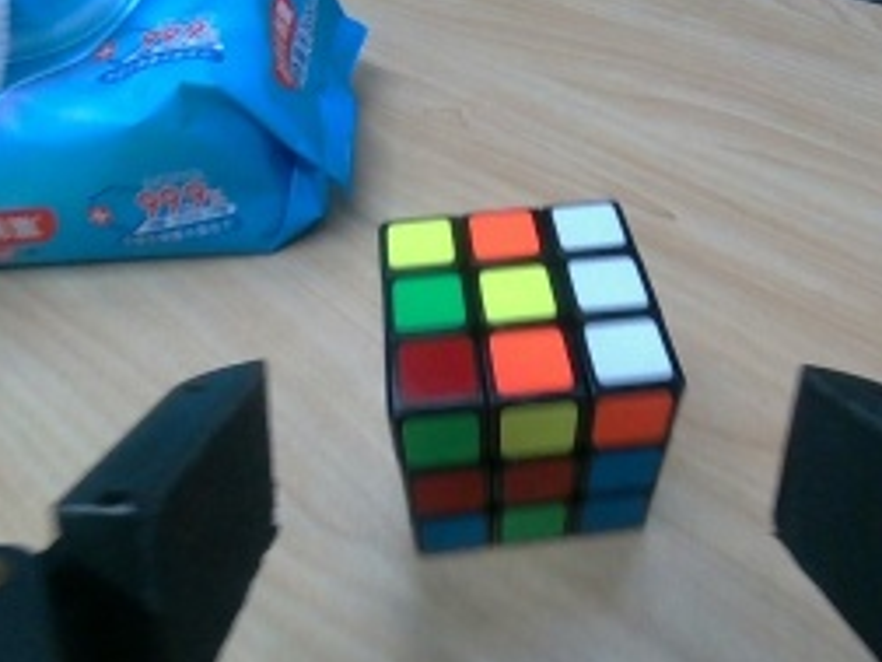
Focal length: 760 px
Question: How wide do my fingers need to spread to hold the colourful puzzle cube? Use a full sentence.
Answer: The width of the colourful puzzle cube is 54 millimetres.

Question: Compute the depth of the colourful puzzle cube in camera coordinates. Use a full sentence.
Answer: The photo places the colourful puzzle cube at a depth of 142 millimetres.

